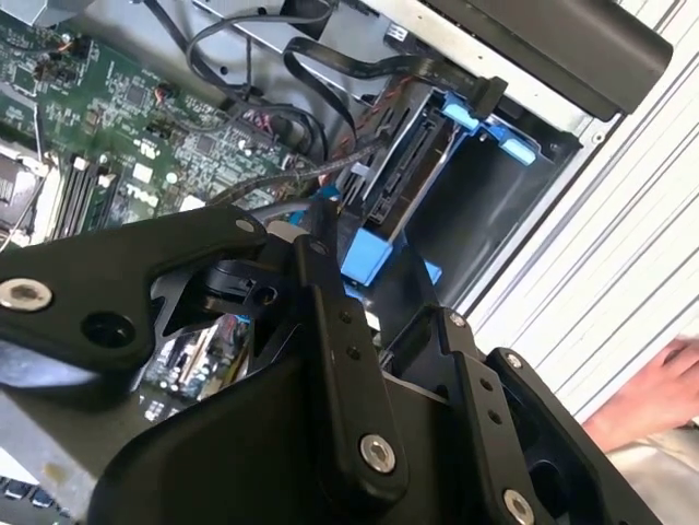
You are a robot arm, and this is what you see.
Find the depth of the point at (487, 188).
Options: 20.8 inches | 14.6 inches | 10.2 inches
10.2 inches
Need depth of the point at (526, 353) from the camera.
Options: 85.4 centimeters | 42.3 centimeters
42.3 centimeters
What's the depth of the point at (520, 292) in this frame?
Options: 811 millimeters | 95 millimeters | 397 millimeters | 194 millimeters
397 millimeters
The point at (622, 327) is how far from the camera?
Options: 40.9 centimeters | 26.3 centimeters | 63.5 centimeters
40.9 centimeters
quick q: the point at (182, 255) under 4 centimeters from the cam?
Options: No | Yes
No
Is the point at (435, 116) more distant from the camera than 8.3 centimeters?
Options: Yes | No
Yes
